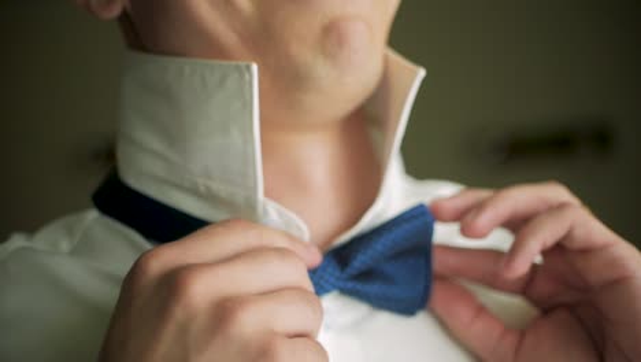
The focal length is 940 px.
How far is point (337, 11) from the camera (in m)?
0.440
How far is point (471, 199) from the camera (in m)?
0.505
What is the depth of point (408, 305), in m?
0.482
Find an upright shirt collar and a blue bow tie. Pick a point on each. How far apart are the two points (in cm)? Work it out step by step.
Upright shirt collar: pixel (223, 139), depth ≈ 45.7 cm
Blue bow tie: pixel (343, 266), depth ≈ 46.8 cm
Difference in the image plane ≈ 8.6 cm
Depth difference = 46.8 - 45.7 = 1.1 cm
Total distance = √(difference in the image plane² + depth difference²) = √(8.6² + 1.1²) = 8.7 cm
